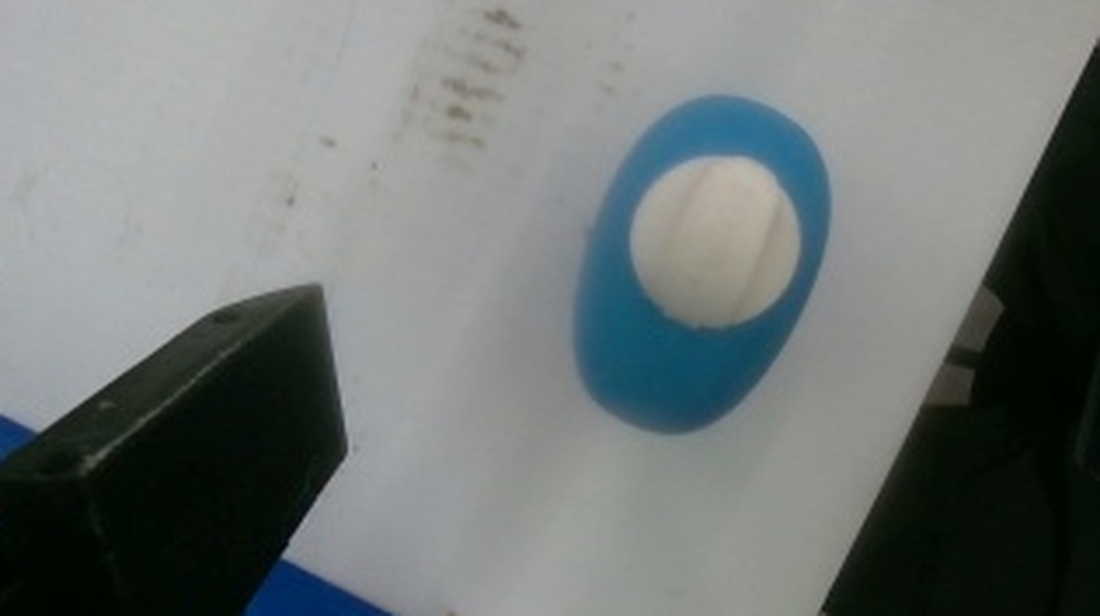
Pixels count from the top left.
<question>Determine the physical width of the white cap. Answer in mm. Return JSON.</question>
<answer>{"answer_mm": 32}</answer>
